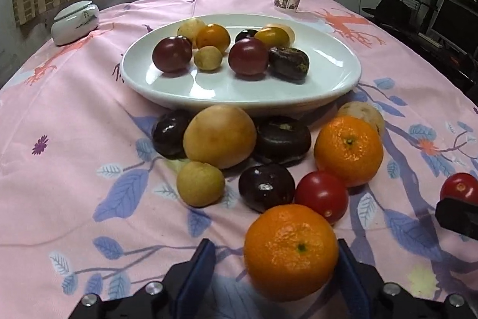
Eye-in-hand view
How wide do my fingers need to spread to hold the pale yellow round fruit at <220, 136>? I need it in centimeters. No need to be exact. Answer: That'd be about 4 cm.
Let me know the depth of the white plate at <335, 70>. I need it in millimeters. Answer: Estimated at 239 mm.
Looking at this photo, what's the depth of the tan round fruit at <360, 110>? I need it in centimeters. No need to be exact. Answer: That's 17 cm.
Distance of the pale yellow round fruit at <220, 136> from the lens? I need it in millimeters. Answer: The pale yellow round fruit at <220, 136> sits about 128 mm away.
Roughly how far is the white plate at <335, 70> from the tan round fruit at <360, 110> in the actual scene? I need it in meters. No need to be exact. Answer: My estimate is 0.10 m.
